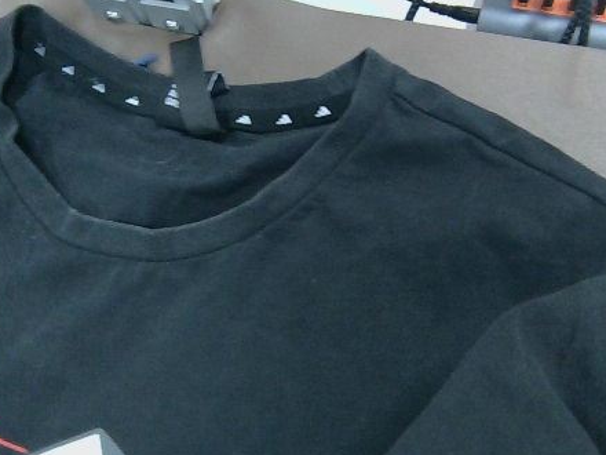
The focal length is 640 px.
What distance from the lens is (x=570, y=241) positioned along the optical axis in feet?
0.899

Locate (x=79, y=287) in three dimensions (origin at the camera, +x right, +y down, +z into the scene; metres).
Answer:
(-0.104, 0.028, 0.294)

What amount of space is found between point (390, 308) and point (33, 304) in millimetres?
164

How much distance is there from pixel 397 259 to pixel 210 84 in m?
0.123

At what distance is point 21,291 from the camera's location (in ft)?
0.975

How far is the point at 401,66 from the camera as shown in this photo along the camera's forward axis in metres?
0.311

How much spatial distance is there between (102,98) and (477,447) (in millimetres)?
235

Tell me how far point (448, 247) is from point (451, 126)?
57 mm

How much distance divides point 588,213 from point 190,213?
177 mm

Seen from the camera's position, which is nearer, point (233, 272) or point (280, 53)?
point (233, 272)

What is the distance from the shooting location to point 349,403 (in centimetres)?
26.5

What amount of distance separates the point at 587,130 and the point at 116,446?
0.252 m

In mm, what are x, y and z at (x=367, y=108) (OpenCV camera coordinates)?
(30, -55, 295)

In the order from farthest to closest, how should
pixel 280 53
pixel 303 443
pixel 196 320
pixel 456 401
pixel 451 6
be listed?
pixel 451 6 → pixel 280 53 → pixel 196 320 → pixel 303 443 → pixel 456 401

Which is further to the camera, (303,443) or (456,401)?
(303,443)

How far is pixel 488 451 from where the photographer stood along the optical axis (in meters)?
0.227

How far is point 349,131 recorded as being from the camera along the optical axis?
295mm

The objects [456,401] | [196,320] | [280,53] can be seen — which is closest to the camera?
[456,401]

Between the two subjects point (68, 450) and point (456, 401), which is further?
point (68, 450)

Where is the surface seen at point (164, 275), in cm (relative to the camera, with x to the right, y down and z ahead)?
(-6.3, 2.2, 29.0)

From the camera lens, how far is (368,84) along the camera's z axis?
0.969 ft

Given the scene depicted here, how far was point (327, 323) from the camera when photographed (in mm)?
277

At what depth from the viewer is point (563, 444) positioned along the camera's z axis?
0.744 ft
